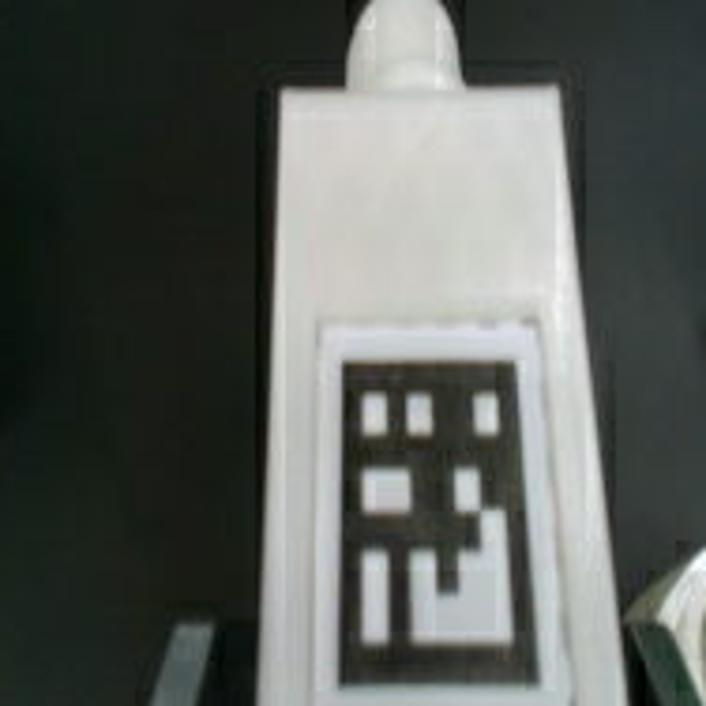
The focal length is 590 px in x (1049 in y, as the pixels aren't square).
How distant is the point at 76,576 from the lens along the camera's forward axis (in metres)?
0.168

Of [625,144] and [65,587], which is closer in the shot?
[65,587]

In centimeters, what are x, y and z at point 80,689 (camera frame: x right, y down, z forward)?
(-7.2, 5.0, 16.3)

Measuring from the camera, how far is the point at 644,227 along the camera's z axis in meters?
0.193

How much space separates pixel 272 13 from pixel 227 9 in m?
0.016

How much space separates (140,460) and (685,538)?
16.0 centimetres

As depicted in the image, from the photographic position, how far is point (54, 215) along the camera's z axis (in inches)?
7.56

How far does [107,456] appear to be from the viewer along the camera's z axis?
17.6 cm

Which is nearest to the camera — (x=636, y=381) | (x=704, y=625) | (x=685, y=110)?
(x=704, y=625)

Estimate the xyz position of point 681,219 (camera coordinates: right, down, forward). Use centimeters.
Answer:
(11.0, -2.5, 19.4)

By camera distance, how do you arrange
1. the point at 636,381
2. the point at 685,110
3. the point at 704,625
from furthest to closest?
the point at 685,110, the point at 636,381, the point at 704,625

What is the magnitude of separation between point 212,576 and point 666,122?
0.564ft

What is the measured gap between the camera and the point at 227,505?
6.80 inches

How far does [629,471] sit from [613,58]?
0.281ft

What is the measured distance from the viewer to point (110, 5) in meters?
0.209

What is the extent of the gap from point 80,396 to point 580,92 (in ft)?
0.563

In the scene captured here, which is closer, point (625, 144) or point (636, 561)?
point (636, 561)

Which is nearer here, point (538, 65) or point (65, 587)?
point (65, 587)

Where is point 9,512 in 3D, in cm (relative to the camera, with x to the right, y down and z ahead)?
(-9.6, 2.5, 17.2)

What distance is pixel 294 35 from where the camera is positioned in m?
0.207

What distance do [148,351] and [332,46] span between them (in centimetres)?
8.4

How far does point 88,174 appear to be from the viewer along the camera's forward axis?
19.5cm

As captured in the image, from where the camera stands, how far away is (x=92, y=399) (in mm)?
179
